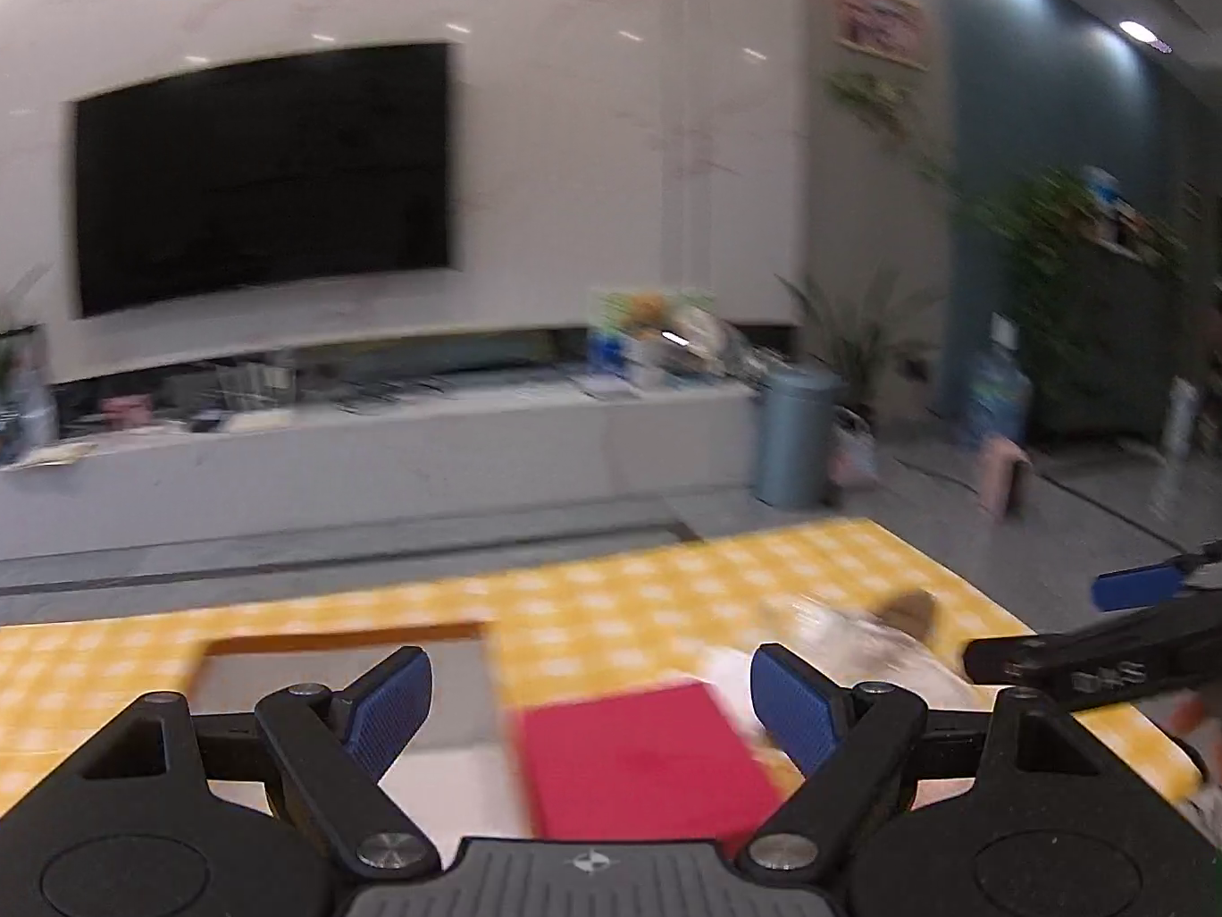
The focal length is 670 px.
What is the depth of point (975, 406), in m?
2.40
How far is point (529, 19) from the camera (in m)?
1.61
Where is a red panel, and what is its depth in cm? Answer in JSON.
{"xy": [641, 760], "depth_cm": 32.1}
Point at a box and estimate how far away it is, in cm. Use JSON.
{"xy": [347, 654], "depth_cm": 43.0}
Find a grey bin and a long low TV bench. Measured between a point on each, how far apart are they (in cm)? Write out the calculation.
Grey bin: pixel (798, 438), depth ≈ 183.3 cm
Long low TV bench: pixel (320, 456), depth ≈ 172.2 cm
Gap in the image plane ≈ 132.2 cm
Depth gap = 183.3 - 172.2 = 11.1 cm
Total distance = sqrt(gap in the image plane^2 + depth gap^2) = sqrt(132.2^2 + 11.1^2) = 132.7 cm
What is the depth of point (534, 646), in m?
0.62
